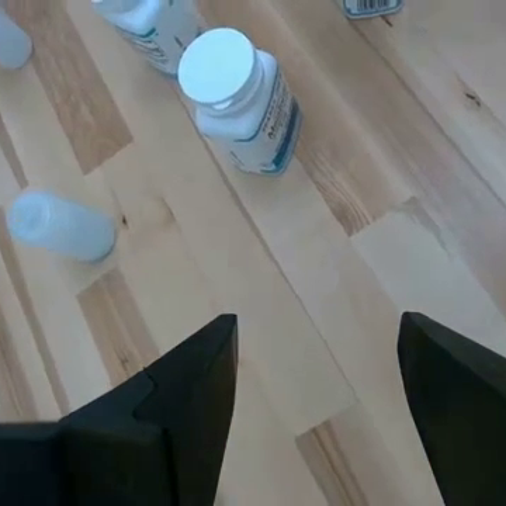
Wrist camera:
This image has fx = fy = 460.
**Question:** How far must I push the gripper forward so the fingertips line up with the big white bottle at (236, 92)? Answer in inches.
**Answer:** 5.1 in forward.

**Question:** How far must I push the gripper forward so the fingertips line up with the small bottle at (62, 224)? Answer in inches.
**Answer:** 6.5 in forward.

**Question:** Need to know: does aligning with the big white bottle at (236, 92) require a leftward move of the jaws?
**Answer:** yes

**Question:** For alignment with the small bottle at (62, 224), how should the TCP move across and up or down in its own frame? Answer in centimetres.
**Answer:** It's 13.9 cm to the left and 2.0 cm down.

